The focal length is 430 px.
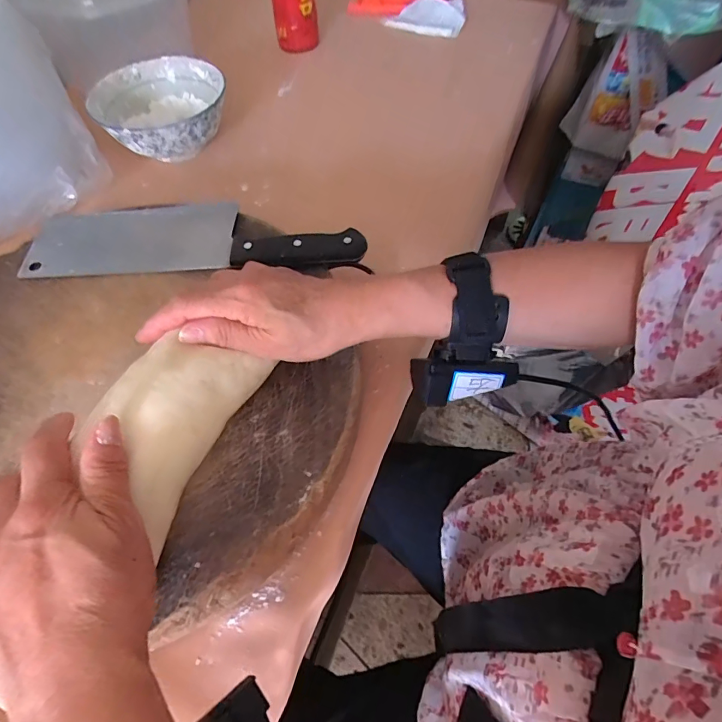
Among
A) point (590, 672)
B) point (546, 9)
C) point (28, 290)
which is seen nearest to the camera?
point (590, 672)

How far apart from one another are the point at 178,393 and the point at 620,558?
0.284 metres

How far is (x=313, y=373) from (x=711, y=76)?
2.099 feet

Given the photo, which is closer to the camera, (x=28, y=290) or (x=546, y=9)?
(x=28, y=290)

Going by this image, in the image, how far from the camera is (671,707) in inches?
6.46

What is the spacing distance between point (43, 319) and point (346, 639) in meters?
0.832

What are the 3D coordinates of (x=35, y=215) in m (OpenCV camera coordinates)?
(-0.331, -0.148, 0.437)

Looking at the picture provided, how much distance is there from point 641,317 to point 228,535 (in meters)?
0.272

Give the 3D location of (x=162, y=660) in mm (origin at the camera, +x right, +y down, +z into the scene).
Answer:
(-116, 175, 252)

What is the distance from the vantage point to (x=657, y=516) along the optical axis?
0.216m

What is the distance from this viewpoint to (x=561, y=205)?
892mm

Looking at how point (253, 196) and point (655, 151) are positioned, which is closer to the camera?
point (253, 196)

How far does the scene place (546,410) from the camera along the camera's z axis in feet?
3.521

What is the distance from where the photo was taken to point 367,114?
0.998 m

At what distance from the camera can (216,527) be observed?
0.255 metres

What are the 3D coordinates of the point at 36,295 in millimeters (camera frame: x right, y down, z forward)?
(-264, -53, 350)

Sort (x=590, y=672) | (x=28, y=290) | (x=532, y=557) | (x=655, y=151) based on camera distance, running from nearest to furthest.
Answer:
1. (x=590, y=672)
2. (x=532, y=557)
3. (x=28, y=290)
4. (x=655, y=151)

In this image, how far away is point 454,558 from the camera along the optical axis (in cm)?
45.3

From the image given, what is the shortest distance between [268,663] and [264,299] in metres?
0.216

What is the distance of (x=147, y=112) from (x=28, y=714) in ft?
1.921

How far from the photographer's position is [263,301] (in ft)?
0.863

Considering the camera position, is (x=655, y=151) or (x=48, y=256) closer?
(x=48, y=256)

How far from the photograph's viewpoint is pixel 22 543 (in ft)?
0.607
